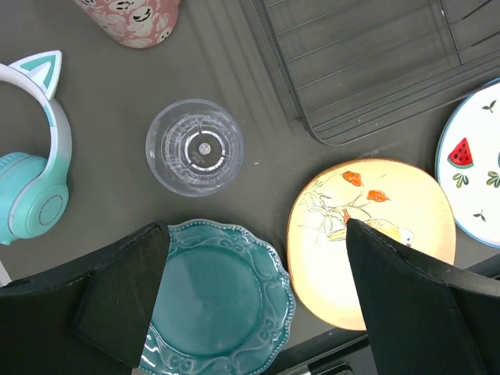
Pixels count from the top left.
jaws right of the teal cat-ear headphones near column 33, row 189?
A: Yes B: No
A
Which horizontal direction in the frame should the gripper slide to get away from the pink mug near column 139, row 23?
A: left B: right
B
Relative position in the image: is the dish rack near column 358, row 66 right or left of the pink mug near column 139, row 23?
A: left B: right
B
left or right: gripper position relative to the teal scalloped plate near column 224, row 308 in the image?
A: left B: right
B
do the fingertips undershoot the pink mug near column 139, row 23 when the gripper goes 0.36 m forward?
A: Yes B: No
B
